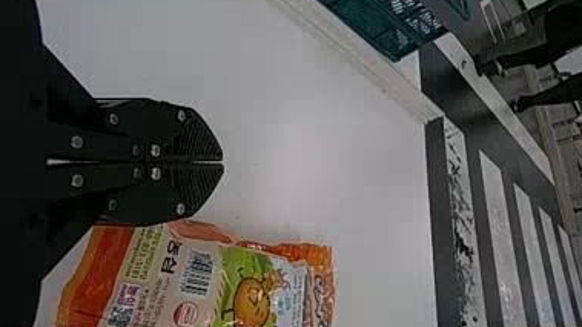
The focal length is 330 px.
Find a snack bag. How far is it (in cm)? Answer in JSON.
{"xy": [175, 284], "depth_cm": 20.9}
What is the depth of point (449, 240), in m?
2.267
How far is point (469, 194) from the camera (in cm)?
274.8
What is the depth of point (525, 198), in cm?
400.5
